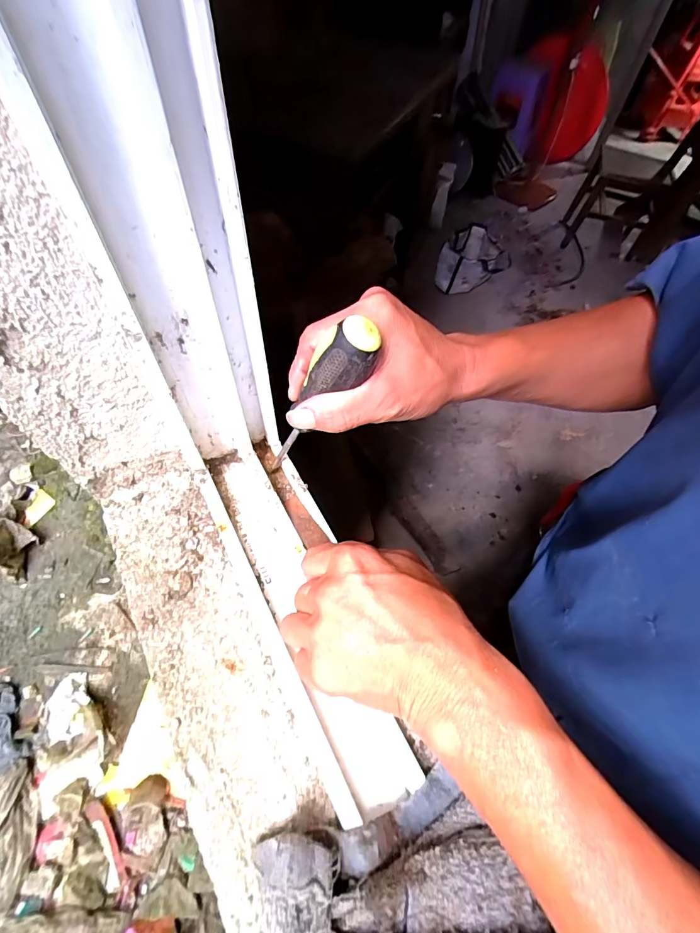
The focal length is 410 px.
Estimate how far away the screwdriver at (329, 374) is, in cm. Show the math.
Edges: (337, 324), (280, 465)
True span across the line of sight ≈ 11.1 cm
Span in the image = sqrt((337 - 280)^2 + (465 - 324)^2) = 152 px
Distance from the camera = focal length * true span / span in the image = 410 * 11.1 / 152 = 29.9 cm
